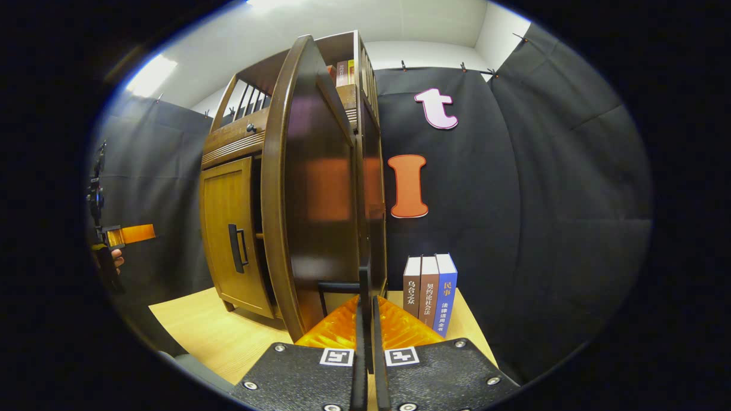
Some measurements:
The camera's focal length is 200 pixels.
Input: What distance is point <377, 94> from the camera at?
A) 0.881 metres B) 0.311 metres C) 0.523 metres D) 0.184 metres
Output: A) 0.881 metres
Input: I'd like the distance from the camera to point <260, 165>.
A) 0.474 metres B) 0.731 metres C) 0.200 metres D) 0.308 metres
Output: A) 0.474 metres
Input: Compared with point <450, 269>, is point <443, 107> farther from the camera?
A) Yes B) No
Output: A) Yes
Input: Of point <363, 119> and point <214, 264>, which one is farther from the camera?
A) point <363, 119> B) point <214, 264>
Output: B) point <214, 264>
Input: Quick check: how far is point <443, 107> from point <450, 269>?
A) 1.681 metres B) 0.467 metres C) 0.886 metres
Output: C) 0.886 metres
